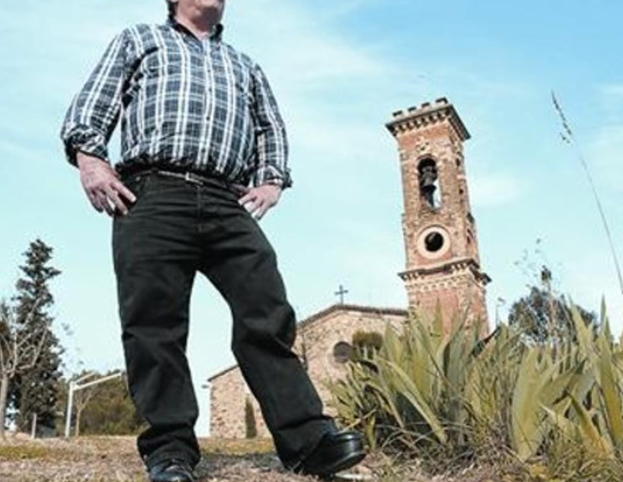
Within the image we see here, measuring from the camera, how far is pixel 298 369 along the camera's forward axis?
2.38 m

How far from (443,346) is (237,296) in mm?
946

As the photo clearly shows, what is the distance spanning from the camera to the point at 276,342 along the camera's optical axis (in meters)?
2.35

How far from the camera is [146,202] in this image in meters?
2.31

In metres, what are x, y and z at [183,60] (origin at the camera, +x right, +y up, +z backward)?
(-0.49, 0.69, -2.54)

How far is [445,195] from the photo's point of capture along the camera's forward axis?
3076cm

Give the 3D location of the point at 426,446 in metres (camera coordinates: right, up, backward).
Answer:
(0.45, -0.80, -2.63)

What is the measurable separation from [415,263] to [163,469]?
28932 millimetres

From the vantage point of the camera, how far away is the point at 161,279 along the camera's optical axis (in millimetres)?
2280

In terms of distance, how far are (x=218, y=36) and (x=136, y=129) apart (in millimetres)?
637

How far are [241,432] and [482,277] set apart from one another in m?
13.4

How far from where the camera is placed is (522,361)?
7.54ft

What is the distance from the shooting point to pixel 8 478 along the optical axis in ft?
7.41

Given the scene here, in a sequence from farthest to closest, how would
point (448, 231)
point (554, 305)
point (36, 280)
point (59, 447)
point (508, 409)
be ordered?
point (36, 280)
point (448, 231)
point (59, 447)
point (554, 305)
point (508, 409)

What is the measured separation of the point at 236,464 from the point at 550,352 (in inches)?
51.9

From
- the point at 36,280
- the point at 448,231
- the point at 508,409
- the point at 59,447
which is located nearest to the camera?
the point at 508,409

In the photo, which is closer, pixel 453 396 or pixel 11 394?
pixel 453 396

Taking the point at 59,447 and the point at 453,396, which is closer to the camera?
the point at 453,396

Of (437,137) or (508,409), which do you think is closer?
(508,409)

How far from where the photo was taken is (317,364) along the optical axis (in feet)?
103

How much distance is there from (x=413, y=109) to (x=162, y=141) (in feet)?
104

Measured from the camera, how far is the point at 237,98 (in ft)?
8.55

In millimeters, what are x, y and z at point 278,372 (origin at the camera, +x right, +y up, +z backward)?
(-114, -462, -2348)
